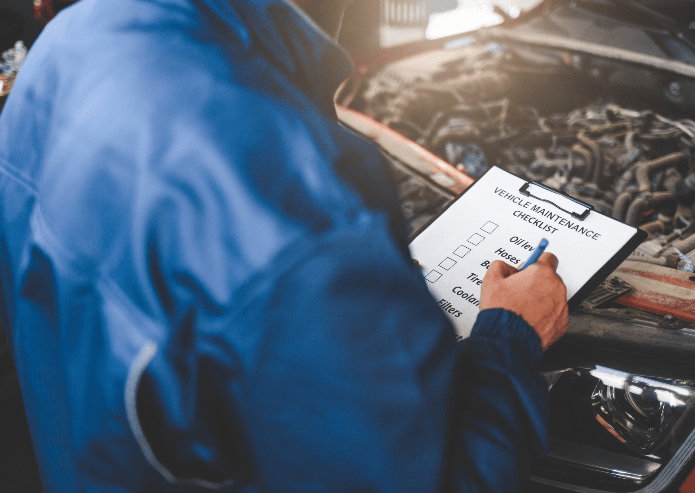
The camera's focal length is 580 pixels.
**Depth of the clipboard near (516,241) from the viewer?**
692 mm

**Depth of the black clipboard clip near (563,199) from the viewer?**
719 mm

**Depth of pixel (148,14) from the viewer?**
466 mm

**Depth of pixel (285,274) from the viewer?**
401 mm

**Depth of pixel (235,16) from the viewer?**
458 mm

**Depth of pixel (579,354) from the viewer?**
726 mm

